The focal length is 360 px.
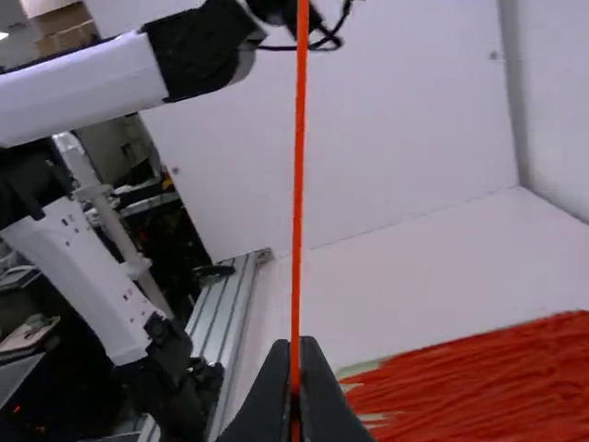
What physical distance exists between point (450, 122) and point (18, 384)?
54.78 inches

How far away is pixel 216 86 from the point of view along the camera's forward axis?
0.279 meters

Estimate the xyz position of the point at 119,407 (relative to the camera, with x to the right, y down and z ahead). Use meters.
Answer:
(-0.743, 0.792, 1.524)

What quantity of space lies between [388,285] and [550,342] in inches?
10.84

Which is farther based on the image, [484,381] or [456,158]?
[456,158]

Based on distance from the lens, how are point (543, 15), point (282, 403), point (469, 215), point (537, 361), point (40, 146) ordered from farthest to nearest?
point (469, 215) → point (543, 15) → point (537, 361) → point (40, 146) → point (282, 403)

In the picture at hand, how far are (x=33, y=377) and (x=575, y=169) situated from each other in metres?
1.538

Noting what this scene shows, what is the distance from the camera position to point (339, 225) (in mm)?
894

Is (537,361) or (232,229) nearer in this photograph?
(537,361)

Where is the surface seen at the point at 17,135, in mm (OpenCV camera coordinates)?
(-238, -73, 310)

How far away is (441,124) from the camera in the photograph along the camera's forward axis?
798mm

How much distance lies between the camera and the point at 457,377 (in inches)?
18.07

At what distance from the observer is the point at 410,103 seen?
78.1 cm

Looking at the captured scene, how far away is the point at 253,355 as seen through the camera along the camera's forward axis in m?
0.637

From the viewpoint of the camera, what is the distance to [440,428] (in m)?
0.410

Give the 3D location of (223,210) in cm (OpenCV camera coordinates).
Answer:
(-17.2, -2.5, 88.7)

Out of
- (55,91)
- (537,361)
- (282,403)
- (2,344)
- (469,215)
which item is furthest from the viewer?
(2,344)

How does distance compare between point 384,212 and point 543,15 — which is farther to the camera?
point 384,212

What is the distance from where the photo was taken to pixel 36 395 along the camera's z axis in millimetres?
1111

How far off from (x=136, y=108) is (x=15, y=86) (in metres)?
0.099

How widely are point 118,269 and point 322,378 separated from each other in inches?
16.11

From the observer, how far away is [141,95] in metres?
0.283

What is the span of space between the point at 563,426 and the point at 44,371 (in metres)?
1.391
